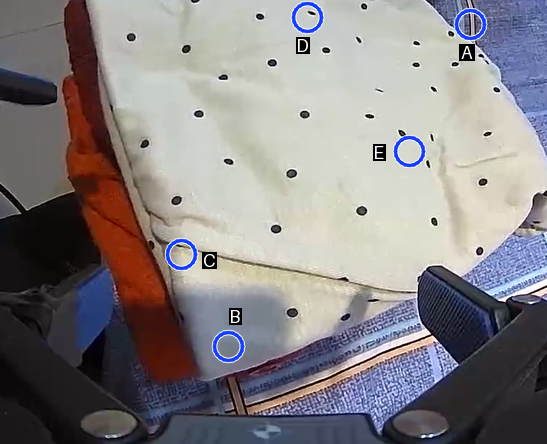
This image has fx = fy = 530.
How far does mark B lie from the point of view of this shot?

21.6 cm.

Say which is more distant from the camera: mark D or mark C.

Mark D.

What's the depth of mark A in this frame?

49.5 cm.

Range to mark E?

24.9 cm.

